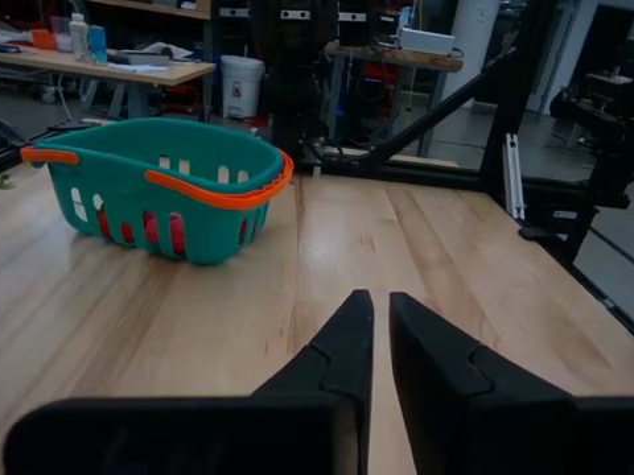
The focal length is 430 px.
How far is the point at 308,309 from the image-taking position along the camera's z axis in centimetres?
37.9

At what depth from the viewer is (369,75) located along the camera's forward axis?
340.2 centimetres

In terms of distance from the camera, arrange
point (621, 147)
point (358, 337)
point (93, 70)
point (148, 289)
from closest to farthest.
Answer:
point (358, 337)
point (148, 289)
point (621, 147)
point (93, 70)

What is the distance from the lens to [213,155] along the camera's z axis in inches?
20.39

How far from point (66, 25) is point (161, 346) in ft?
8.08

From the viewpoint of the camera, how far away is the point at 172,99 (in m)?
3.50

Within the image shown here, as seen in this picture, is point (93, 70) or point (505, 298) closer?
point (505, 298)

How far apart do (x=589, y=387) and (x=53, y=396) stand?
388 millimetres

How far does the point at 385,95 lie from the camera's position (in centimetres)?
343.0

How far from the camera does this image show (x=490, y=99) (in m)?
0.74

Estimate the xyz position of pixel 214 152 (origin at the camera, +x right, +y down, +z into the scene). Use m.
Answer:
(-0.120, -0.101, 0.516)

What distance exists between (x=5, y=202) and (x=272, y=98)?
1.216 feet

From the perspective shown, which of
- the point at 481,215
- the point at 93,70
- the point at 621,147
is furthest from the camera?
the point at 93,70

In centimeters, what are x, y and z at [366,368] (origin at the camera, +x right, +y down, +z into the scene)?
(0.8, 2.1, 6.8)

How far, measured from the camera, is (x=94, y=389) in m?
0.28

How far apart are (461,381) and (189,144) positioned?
0.51m

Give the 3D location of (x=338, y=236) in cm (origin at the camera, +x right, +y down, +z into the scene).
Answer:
(2.7, -0.1, 52.1)

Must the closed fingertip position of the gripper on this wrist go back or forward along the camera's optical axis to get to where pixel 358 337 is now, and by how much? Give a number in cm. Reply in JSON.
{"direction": "back", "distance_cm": 3.0}

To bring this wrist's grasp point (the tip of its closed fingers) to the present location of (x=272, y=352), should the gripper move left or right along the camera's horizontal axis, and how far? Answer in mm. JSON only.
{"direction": "left", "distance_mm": 50}

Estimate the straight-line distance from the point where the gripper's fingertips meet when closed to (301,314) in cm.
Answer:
26.9

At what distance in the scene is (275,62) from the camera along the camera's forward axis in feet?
2.06

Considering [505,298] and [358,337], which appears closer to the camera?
[358,337]

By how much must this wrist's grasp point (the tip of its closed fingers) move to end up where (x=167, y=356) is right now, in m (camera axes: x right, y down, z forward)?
(-0.123, 0.065, 0.201)

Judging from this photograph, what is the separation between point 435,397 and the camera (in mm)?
70

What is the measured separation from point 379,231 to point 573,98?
69.8 centimetres

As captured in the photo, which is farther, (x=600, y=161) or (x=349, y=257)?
(x=600, y=161)

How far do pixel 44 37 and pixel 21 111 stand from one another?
1.66 metres
